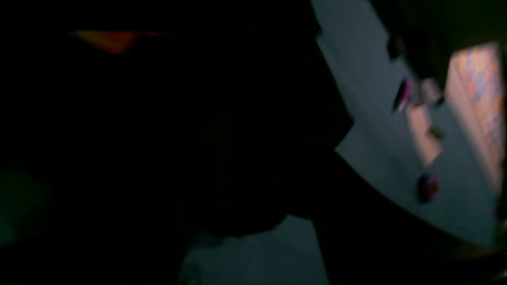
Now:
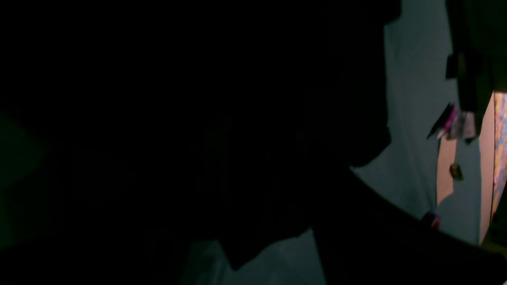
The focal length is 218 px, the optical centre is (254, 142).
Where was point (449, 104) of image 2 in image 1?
[403, 79]
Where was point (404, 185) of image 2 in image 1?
[384, 157]
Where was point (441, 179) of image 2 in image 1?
[422, 143]
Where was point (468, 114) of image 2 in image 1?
[427, 81]
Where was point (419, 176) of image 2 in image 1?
[397, 146]
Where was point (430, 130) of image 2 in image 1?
[392, 105]
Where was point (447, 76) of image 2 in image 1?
[392, 57]
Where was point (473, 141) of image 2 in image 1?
[443, 102]
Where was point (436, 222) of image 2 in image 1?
[433, 181]
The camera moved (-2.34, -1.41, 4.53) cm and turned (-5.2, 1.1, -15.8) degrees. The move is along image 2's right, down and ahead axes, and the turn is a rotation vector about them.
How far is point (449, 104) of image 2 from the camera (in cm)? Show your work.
Same point in image 1: (403, 79)
Lens distortion: small
Without the rotation = (403, 79) rotated by (5.2, -1.1, 15.8) degrees = (414, 102)
Shift in x = 414 - 449 = -35 px
Pixels from centre = 414 - 254 = 160 px
Depth = (focal length * move right - pixels from centre * move ahead) / shift = (218 * (-2.34) - 160 * 4.53) / (-35) = (-510.12 - 724.8) / (-35) = -1234.92 / (-35) = 35.3 cm
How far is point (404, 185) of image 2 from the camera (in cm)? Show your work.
Same point in image 1: (384, 157)
Lens distortion: small
Without the rotation = (384, 157) rotated by (5.2, -1.1, 15.8) degrees = (371, 171)
Shift in x = 371 - 404 = -33 px
Pixels from centre = 371 - 254 = 117 px
Depth = (focal length * move right - pixels from centre * move ahead) / shift = (218 * (-2.34) - 117 * 4.53) / (-33) = (-510.12 - 530.01) / (-33) = -1040.13 / (-33) = 31.5 cm
